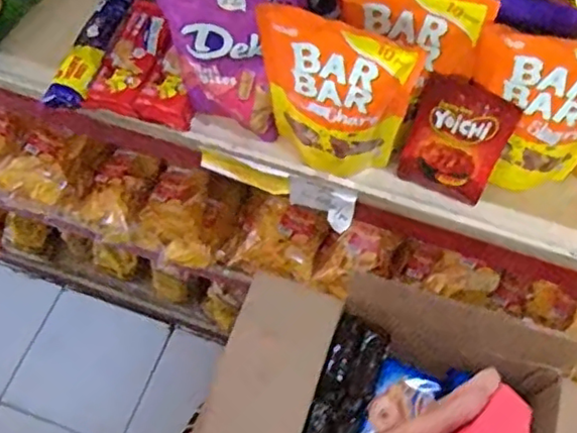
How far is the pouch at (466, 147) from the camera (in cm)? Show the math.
Edges: (475, 82), (432, 191)
Actual span ≈ 12.4 cm
Span in the image = sqrt((475 - 432)^2 + (191 - 82)^2) = 117 px
Focal length ≈ 630 px
Distance = focal length * actual span / span in the image = 630 * 12.4 / 117 = 66.8 cm
